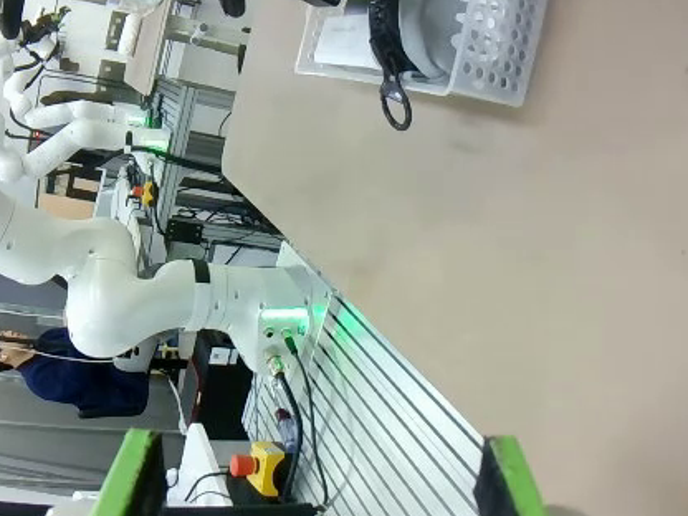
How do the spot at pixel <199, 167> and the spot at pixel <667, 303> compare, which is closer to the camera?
the spot at pixel <667, 303>
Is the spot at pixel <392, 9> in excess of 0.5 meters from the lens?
no
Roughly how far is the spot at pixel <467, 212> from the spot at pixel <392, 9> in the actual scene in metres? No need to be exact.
0.16 meters
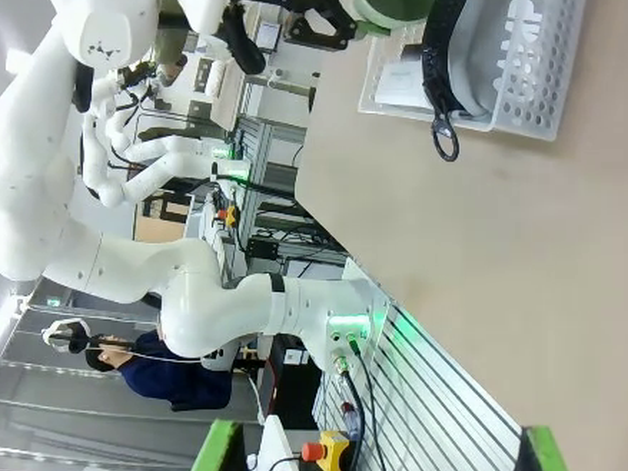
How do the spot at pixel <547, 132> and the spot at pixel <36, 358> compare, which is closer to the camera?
the spot at pixel <547, 132>
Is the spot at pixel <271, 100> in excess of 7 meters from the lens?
no
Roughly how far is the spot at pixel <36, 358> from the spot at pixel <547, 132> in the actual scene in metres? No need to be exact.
4.14 meters
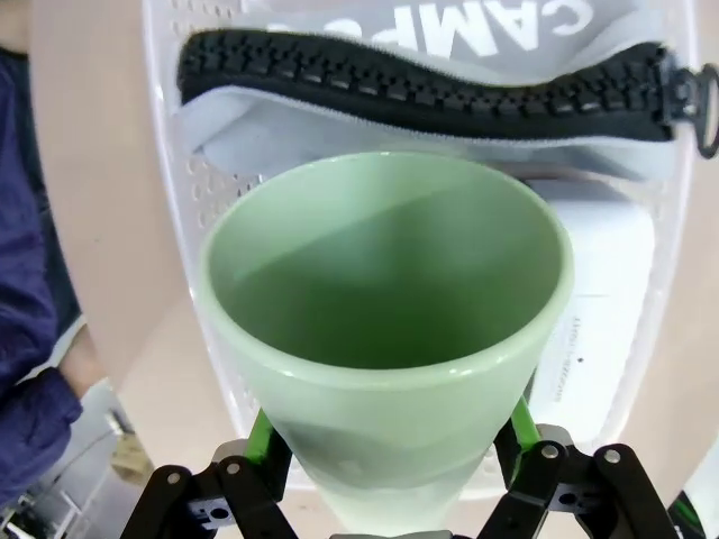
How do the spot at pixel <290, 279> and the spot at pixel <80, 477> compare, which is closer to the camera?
the spot at pixel <290, 279>
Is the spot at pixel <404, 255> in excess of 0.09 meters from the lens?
yes
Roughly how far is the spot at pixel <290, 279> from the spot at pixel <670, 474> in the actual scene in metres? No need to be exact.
0.45 meters
